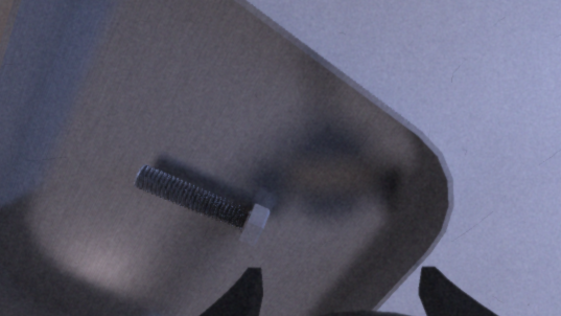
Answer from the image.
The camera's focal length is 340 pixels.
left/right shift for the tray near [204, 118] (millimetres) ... 61 to the left
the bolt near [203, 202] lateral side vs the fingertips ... left
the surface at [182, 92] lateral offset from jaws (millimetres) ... 70 to the left
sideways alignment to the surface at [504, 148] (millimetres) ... 80 to the right
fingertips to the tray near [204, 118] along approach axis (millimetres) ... 36
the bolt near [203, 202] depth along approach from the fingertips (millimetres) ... 23
